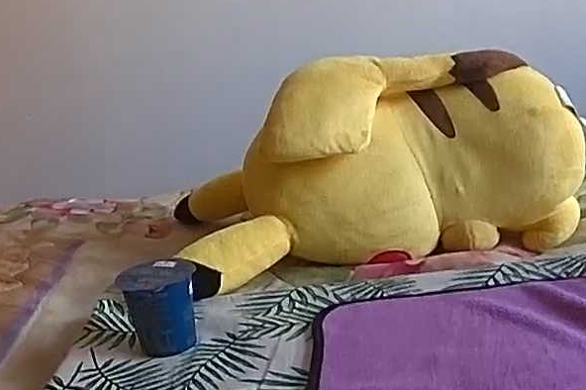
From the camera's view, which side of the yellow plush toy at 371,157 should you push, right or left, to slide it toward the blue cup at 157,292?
Right.
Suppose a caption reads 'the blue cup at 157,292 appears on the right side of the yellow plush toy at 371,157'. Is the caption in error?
Yes.
